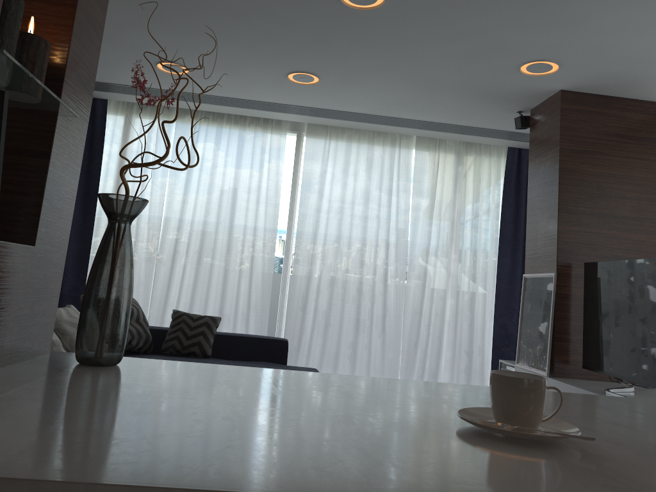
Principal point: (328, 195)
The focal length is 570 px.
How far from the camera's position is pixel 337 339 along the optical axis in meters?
5.36

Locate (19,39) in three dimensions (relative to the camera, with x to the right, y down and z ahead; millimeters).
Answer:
(-564, -285, 1034)

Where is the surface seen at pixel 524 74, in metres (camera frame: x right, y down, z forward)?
(1.37, -0.85, 3.96)

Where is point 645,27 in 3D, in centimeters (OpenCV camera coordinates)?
(178, -94, 317)

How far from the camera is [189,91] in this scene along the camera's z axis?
4986 millimetres

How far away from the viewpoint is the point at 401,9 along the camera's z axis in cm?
322

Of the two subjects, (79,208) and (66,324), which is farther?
(79,208)

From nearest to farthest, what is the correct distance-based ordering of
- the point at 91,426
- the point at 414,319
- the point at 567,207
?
1. the point at 91,426
2. the point at 567,207
3. the point at 414,319

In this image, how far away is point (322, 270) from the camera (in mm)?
5453

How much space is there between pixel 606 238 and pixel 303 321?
2714mm

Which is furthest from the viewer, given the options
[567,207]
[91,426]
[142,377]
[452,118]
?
[452,118]

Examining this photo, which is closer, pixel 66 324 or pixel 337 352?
pixel 66 324

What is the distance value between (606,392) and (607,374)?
9.2 inches

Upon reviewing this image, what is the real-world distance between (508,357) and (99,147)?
4.42m

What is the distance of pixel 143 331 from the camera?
4447mm

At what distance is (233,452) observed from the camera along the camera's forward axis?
635 millimetres

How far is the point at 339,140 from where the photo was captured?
18.7ft

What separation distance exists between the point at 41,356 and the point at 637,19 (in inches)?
128

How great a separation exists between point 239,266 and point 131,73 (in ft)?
6.59

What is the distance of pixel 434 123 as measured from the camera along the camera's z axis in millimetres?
5221

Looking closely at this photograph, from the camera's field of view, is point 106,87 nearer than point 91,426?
No

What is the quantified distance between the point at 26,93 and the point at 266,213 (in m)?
4.51

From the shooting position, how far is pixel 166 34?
384cm
